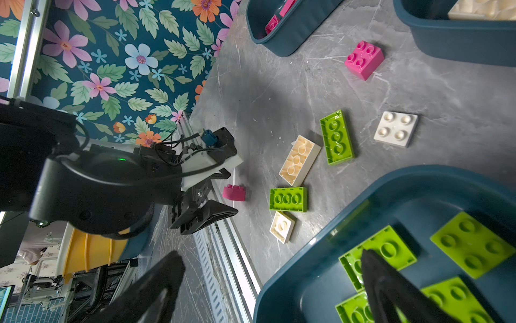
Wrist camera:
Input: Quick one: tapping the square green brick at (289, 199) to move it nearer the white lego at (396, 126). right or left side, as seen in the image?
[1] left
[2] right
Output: 1
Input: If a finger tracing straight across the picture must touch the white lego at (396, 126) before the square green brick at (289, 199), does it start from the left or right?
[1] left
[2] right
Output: 2
